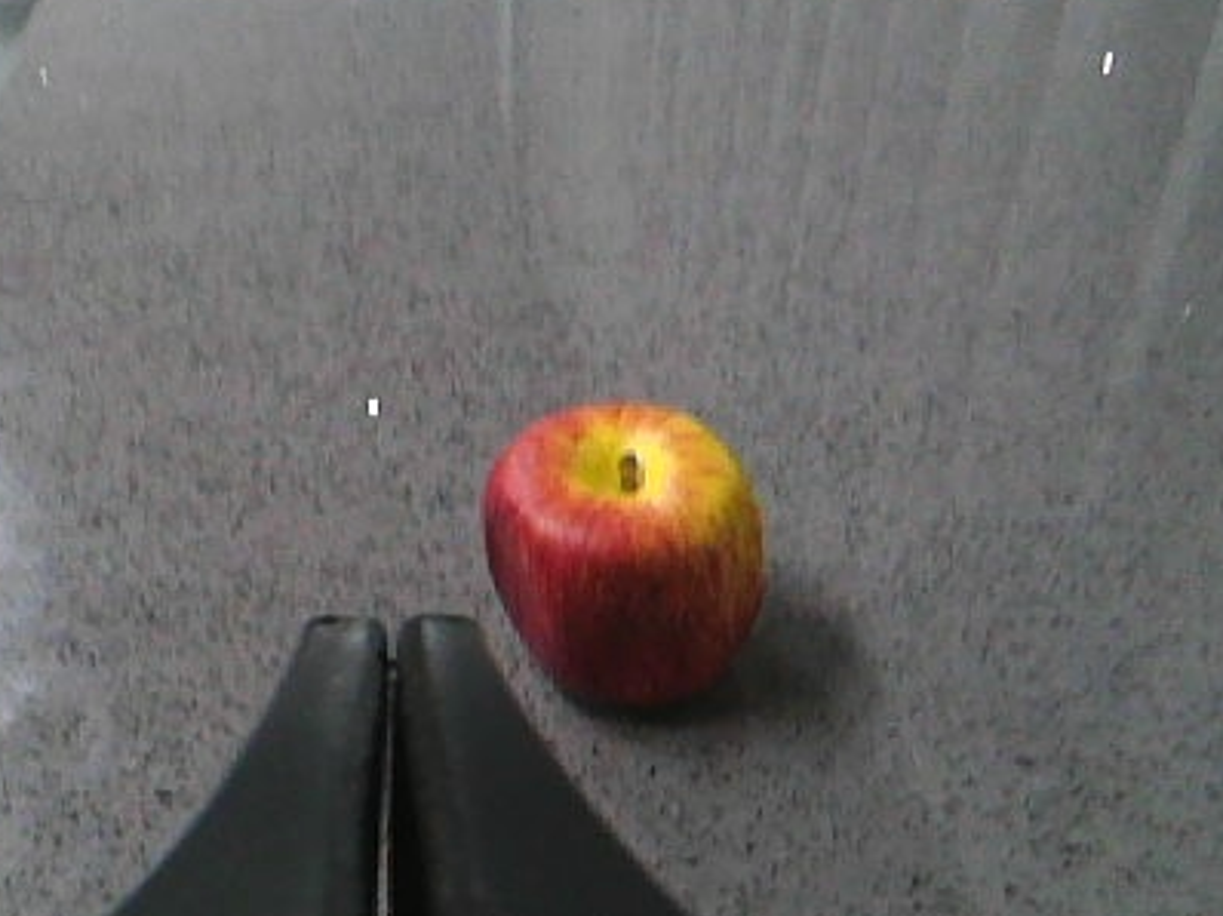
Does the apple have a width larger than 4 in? nope
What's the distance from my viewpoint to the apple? 14.2 in
